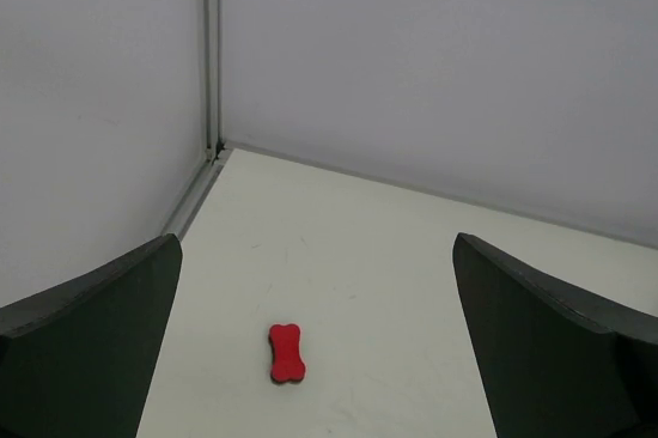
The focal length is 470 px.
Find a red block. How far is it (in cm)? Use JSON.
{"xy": [287, 369], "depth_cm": 54.3}
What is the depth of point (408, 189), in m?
0.82
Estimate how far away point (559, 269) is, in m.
0.73
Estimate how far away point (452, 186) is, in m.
0.84
